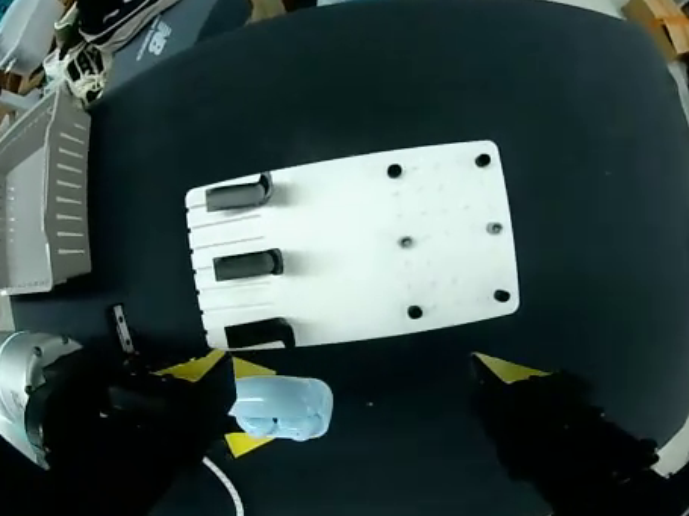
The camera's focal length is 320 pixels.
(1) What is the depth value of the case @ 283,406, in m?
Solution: 0.13 m
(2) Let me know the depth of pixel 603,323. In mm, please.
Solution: 259 mm
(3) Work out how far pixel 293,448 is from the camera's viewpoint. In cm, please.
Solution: 30 cm
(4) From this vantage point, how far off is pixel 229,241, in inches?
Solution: 11 in
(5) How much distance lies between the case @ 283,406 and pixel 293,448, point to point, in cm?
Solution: 23 cm
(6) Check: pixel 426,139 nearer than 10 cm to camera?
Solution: Nope
